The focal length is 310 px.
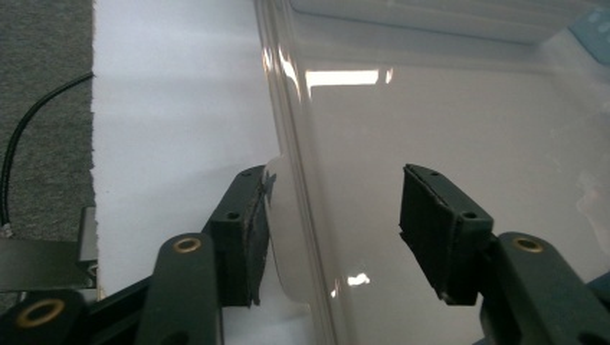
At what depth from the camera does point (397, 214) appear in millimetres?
126

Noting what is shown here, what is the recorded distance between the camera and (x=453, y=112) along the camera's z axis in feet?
0.607

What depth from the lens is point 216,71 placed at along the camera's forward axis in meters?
0.140

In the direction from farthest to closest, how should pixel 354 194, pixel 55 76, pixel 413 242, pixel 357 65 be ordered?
pixel 55 76 > pixel 357 65 > pixel 354 194 > pixel 413 242

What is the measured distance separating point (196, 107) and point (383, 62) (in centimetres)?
11.5

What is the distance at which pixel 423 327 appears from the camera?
0.336 feet

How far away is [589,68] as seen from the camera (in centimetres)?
31.2

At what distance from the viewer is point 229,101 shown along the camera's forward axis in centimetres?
13.4

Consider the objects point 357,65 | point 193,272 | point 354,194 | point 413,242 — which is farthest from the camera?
point 357,65

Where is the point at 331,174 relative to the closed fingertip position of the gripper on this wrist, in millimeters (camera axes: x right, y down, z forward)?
(0, -1, 11)

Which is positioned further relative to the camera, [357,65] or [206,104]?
[357,65]

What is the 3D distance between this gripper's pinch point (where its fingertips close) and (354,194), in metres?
0.015

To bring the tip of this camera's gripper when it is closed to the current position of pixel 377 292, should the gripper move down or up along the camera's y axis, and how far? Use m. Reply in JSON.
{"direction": "down", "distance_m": 0.038}

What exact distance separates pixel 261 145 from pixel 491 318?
0.094m

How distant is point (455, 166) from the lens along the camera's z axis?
16.4 cm

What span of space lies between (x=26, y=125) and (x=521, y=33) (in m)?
0.928

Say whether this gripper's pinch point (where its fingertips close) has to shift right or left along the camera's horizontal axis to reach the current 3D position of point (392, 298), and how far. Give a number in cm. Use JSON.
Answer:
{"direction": "right", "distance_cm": 1.9}

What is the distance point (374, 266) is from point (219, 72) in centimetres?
10.4

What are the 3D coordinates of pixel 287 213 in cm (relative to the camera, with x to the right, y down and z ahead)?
(-0.6, 1.3, 10.3)

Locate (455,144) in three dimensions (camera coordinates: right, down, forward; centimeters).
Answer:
(8.2, -1.6, 17.1)

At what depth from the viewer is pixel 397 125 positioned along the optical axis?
0.161m

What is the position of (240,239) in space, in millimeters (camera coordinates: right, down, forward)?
(-13, 14, 65)

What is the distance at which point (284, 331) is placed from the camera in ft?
0.288

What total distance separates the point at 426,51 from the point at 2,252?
24.5cm

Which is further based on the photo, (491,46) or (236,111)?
(491,46)

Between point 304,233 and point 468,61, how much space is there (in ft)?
0.655
